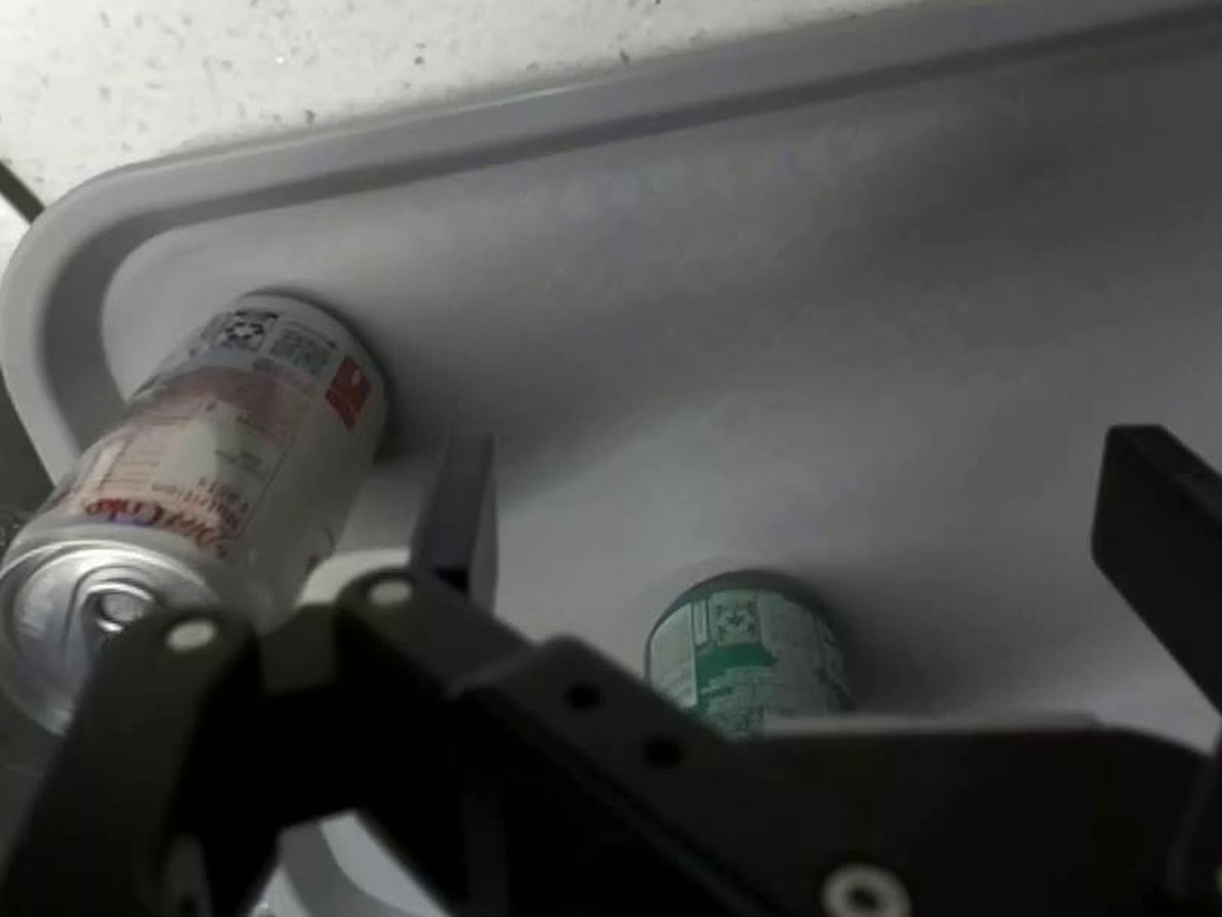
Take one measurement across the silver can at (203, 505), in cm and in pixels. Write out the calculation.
Actual size ≈ 11.0 cm
Edge pixels: (25, 712), (352, 334)
Apparent size = √((352 − 25)² + (712 − 334)²) = 500 px
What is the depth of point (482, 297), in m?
0.29
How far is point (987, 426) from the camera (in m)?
0.30
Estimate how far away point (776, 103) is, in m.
0.26
